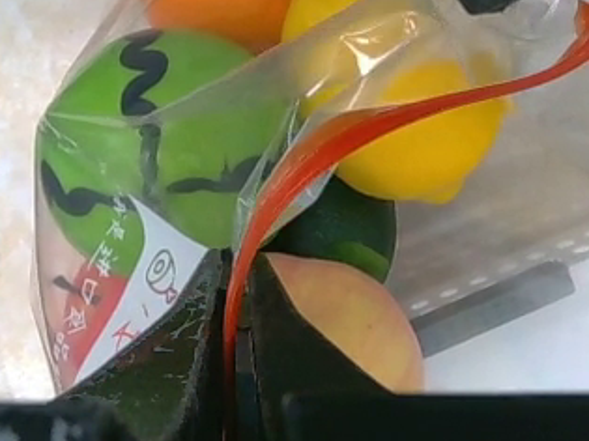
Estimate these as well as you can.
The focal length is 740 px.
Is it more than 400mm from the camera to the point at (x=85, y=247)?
No
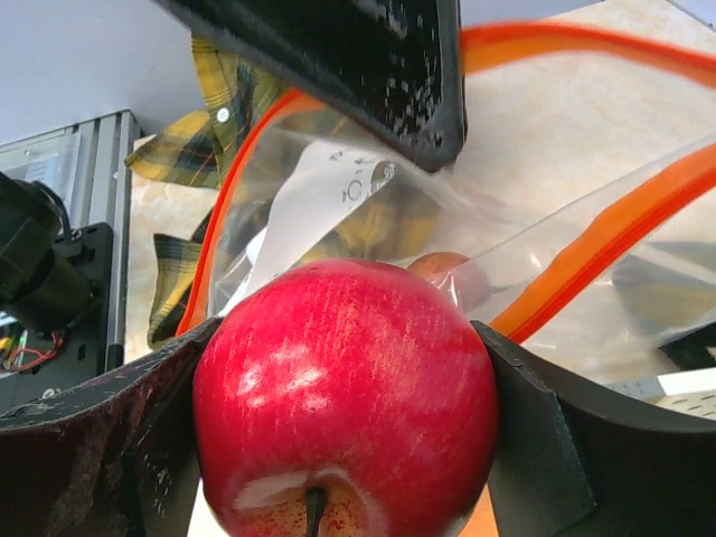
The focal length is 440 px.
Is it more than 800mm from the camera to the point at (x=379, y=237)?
No
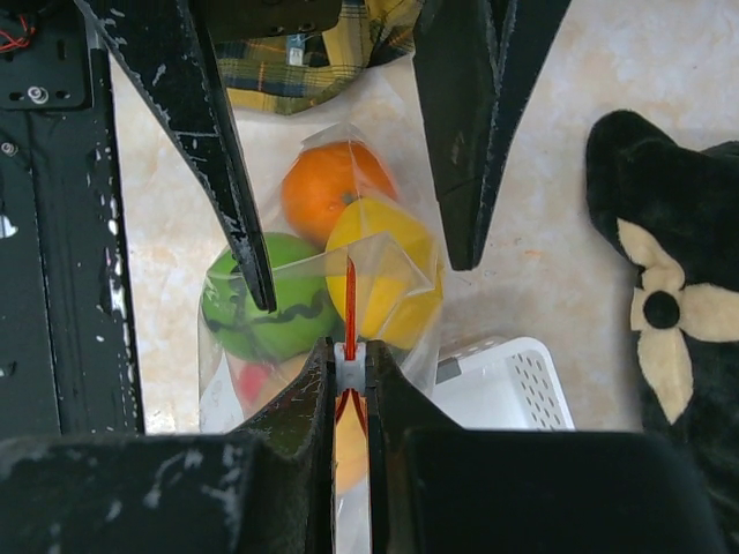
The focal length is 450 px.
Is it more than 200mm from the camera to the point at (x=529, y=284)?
Yes
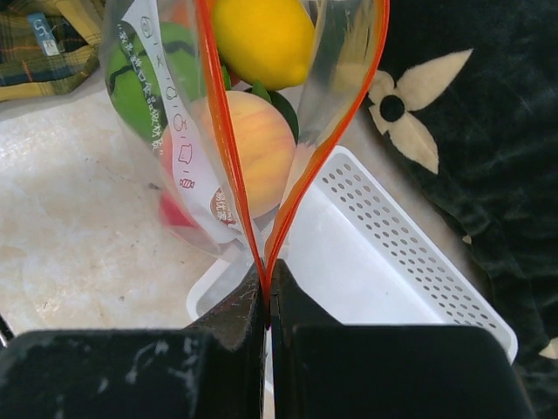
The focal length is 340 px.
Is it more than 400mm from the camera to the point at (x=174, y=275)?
No
